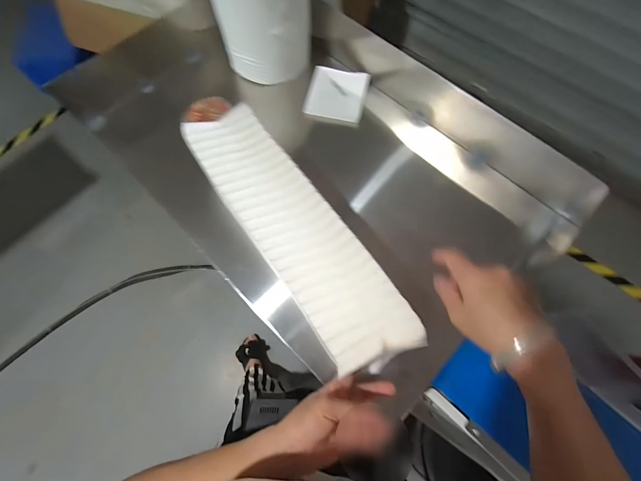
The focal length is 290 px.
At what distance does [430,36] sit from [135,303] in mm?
2218

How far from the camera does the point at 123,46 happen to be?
22.54 inches

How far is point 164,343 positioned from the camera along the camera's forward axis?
1.384 m

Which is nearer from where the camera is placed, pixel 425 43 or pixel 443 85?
pixel 443 85

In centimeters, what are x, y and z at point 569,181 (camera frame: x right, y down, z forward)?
(41.6, -9.8, 48.6)

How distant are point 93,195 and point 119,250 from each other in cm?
36.4

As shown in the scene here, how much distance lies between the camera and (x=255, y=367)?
1.134 m

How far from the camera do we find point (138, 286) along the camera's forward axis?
152.5 cm

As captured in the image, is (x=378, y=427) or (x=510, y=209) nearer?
(x=378, y=427)

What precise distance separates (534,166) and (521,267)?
0.179m

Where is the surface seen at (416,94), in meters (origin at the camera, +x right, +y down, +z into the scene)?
(0.199, -0.302, 0.601)

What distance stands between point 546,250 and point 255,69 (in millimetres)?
647

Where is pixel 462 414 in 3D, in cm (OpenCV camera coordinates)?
(20.9, 25.7, 42.8)

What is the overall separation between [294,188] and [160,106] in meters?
0.483

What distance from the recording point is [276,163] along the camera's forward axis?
1.424ft

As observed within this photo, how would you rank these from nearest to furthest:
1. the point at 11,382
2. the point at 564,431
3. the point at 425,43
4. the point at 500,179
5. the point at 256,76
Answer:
the point at 564,431 → the point at 500,179 → the point at 256,76 → the point at 11,382 → the point at 425,43

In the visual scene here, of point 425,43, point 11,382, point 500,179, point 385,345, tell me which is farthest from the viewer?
point 425,43

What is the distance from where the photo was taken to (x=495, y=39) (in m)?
1.763

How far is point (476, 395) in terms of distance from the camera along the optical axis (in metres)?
0.429

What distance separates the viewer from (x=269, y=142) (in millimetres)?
450

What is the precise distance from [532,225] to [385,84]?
409 millimetres

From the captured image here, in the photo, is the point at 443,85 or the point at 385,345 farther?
the point at 443,85

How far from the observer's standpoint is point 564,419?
233 millimetres
